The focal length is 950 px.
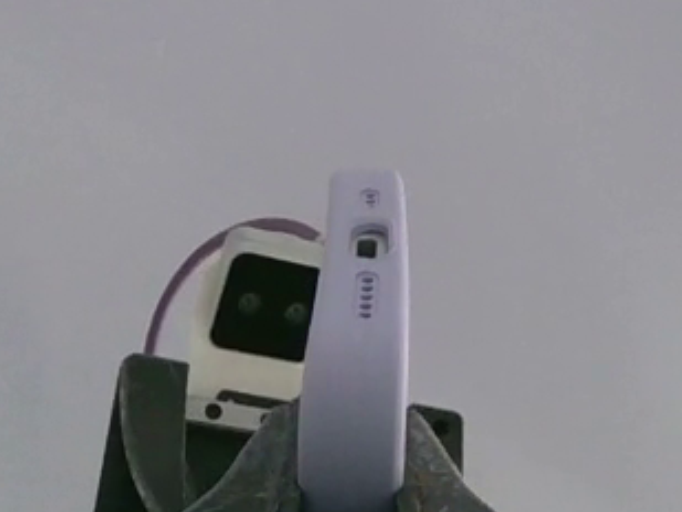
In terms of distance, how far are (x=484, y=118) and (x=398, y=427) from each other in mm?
744

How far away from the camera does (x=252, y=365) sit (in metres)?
0.339

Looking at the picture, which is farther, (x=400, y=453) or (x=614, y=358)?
(x=614, y=358)

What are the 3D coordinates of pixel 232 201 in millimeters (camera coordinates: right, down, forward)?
(-92, -45, 822)

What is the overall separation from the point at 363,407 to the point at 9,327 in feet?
2.493

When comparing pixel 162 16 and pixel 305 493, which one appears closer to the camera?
pixel 305 493

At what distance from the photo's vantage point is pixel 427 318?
0.840m

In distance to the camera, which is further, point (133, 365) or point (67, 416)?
point (67, 416)

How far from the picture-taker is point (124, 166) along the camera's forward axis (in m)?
0.813

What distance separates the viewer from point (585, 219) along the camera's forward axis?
0.842 m

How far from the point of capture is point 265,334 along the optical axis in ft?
1.125

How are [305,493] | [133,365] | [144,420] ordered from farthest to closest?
[133,365] > [144,420] > [305,493]

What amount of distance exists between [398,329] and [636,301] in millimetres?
776

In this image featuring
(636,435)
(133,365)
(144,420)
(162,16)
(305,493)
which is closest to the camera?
(305,493)

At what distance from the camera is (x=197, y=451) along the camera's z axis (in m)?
0.322

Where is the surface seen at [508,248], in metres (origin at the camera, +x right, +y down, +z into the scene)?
(0.149, -0.006, 0.840)

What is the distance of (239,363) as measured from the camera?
33.8cm

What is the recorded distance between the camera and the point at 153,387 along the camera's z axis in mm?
309

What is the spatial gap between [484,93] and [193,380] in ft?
1.835

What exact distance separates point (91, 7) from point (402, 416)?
0.756 m

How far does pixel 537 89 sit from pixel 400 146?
13.0 cm

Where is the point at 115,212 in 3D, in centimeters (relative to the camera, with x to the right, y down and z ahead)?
(-19.1, -3.5, 81.5)

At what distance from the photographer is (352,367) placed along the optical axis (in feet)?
0.375
